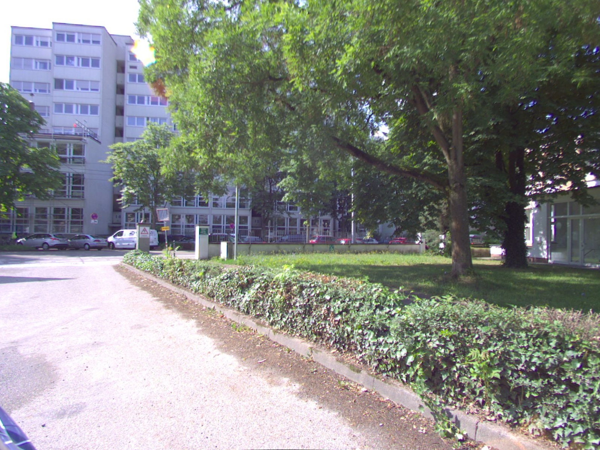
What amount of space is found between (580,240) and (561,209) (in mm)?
2561

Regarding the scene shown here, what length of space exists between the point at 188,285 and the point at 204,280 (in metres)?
1.27

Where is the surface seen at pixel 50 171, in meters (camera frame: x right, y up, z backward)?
(-21.12, 4.39, -30.95)

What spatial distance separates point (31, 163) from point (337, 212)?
37108 millimetres

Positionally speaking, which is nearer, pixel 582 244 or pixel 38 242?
pixel 582 244

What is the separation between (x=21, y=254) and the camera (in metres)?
24.1

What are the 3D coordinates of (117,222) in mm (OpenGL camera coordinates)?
(-23843, 265, -48150)

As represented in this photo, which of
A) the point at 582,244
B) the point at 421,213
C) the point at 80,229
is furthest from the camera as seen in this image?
the point at 80,229

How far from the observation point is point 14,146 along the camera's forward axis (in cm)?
2808

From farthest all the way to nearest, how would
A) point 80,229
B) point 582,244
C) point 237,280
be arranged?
1. point 80,229
2. point 582,244
3. point 237,280

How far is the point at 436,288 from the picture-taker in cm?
836

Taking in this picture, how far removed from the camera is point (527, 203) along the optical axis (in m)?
15.5

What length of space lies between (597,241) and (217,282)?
764 inches

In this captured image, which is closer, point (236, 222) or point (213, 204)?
point (236, 222)

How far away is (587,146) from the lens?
41.4ft

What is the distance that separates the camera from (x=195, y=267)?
8.88 metres

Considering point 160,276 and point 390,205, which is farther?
point 390,205

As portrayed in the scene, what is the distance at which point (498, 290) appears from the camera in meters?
8.03

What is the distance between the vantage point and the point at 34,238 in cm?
3135

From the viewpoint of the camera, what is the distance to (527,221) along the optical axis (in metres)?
15.4

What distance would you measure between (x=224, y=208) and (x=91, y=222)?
53.7 ft

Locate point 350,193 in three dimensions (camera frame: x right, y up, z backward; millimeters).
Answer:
(6499, 3912, -48421)

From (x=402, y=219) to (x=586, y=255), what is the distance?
462 inches
